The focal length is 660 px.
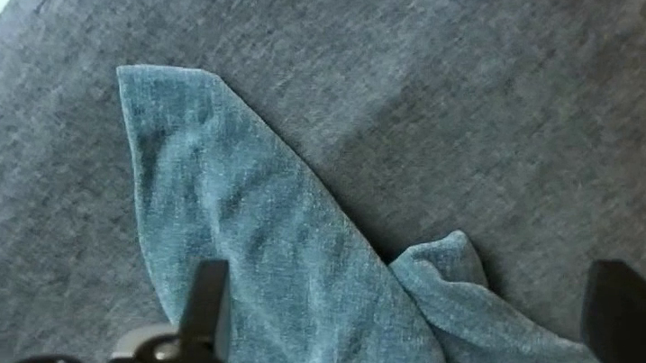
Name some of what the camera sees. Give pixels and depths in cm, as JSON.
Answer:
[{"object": "blanket", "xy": [270, 218], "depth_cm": 58.4}]

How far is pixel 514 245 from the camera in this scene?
605 millimetres

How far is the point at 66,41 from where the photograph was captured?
1.886ft

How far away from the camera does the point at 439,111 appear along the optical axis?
56.8cm

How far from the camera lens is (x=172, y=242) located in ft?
2.010

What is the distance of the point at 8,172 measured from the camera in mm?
615

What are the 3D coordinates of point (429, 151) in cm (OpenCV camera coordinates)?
(9.2, -2.5, 58.2)

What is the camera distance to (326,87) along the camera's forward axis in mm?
574

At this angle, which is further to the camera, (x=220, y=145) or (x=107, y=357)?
(x=107, y=357)

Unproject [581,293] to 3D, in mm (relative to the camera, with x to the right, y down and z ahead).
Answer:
(231, 101, 605)

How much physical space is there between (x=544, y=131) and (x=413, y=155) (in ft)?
0.357

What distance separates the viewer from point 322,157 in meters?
0.589

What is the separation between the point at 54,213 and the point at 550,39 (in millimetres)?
476

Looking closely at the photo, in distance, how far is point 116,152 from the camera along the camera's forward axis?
607 millimetres

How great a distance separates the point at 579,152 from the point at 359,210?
0.636ft

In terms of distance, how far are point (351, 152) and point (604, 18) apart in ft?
0.763

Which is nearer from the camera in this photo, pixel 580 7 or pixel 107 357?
pixel 580 7
